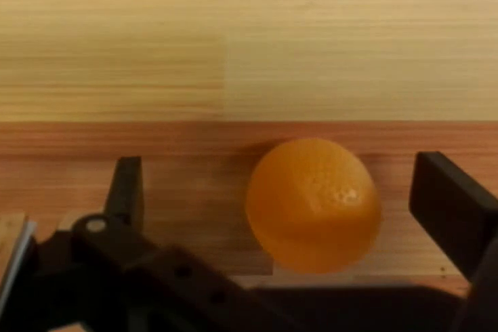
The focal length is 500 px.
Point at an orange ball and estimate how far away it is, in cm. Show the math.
Location: (312, 202)
Edges: (281, 143), (343, 267)
Size in pixels = sqrt((343 - 281)^2 + (267 - 143)^2) = 139 px
Real size: about 4.4 cm
Distance from the camera = focal length * real size / size in pixels = 500 * 4.4 / 139 = 15.8 cm
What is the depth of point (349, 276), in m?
0.195
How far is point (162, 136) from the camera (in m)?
0.180
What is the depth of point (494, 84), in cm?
17.6
